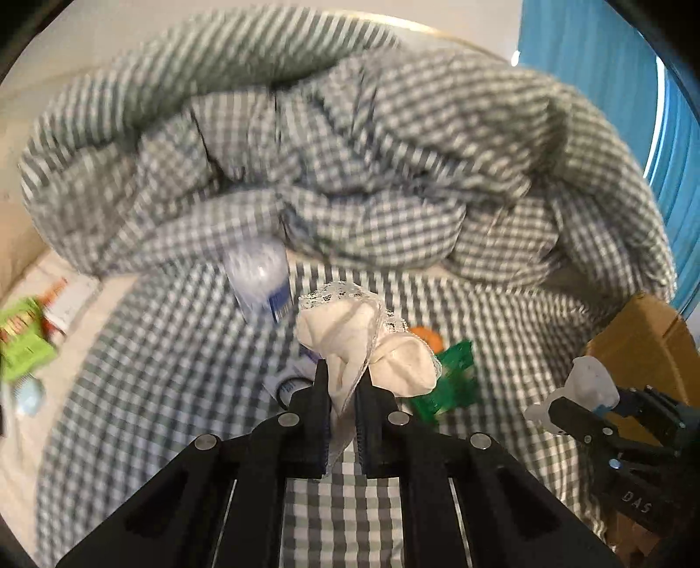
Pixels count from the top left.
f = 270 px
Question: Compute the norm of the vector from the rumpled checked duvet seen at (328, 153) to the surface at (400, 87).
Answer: The distance is about 0.123 m.

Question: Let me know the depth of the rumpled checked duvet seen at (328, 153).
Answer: Around 0.300 m.

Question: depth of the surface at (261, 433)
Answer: Looks like 0.073 m.

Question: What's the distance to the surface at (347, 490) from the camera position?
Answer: About 0.172 m.

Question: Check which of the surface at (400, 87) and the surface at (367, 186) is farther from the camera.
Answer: Farther: the surface at (367, 186)

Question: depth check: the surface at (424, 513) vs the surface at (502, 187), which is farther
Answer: That would be the surface at (502, 187).

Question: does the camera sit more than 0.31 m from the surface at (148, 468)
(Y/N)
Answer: N

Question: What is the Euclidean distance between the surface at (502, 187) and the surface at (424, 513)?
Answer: Straight line: 0.358 m.

